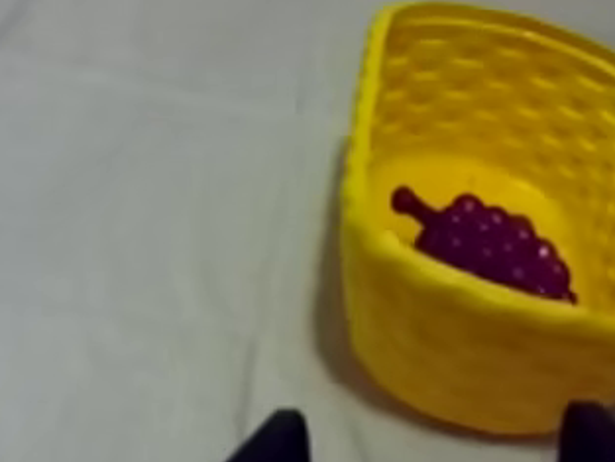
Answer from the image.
Q: Point to a yellow basket, then give the depth in inches.
A: (464, 341), 11 in
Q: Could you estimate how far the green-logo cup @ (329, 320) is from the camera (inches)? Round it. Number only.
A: No green-logo cup in view.
